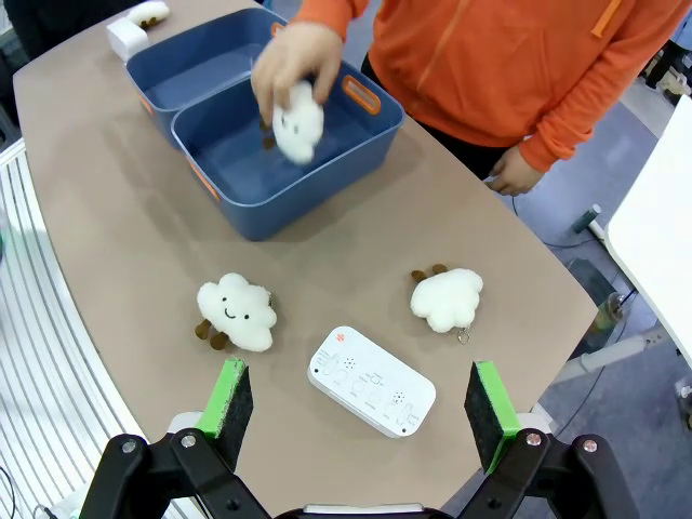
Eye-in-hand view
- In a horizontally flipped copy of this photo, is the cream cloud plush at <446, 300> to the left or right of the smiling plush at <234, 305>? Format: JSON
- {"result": "left"}
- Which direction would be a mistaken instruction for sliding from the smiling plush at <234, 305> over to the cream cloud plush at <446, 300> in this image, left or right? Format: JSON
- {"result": "left"}
